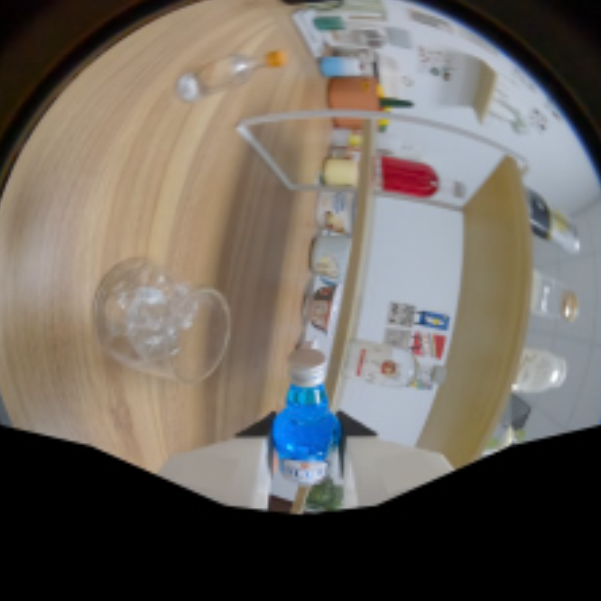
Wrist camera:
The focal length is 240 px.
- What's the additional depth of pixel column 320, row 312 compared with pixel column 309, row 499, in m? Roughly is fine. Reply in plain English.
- My estimate is 0.38 m.
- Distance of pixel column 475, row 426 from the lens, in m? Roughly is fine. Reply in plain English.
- Maybe 0.17 m.
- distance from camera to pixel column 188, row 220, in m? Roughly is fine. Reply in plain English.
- Around 0.20 m.
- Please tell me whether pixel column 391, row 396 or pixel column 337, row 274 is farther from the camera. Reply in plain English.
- My answer is pixel column 391, row 396.
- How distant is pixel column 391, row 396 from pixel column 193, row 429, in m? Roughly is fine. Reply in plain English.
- About 2.01 m, straight-line.
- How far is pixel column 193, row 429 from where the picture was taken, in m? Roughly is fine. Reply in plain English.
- Roughly 0.25 m.
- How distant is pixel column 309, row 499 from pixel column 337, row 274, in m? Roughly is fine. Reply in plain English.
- Roughly 0.50 m in a straight line.
